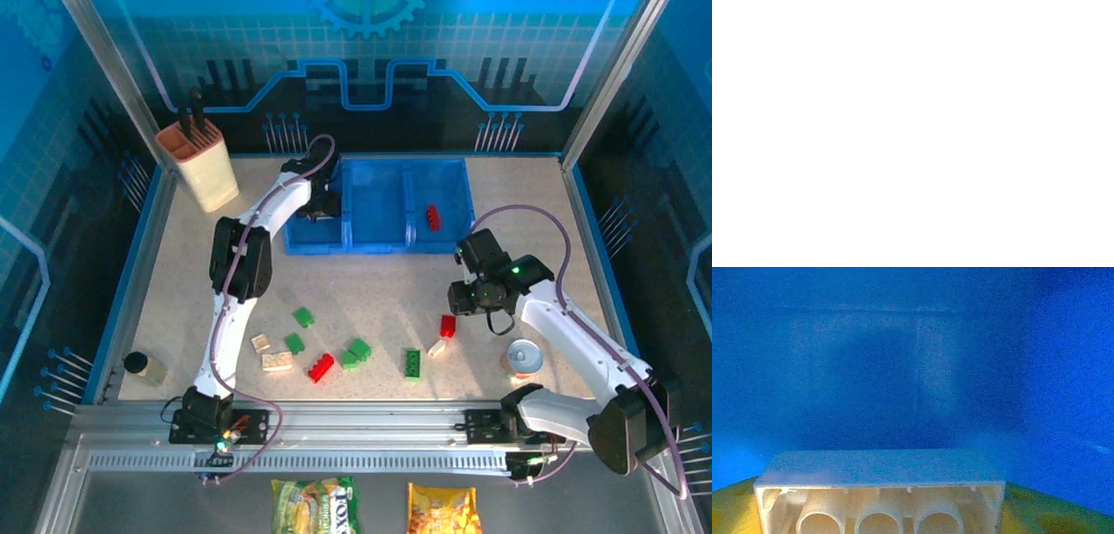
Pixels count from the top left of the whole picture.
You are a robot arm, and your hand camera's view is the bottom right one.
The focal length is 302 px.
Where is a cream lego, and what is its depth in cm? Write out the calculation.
Location: (880, 468)
Edges: (759, 510), (999, 510)
Apparent span = 999 - 759 = 240 px
Actual span ≈ 6.4 cm
Depth = focal length × actual span / apparent span = 302 × 6.4 / 240 = 8.1 cm
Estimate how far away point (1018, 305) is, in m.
0.112
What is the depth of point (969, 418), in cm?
11.5
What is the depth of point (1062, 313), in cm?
9.7
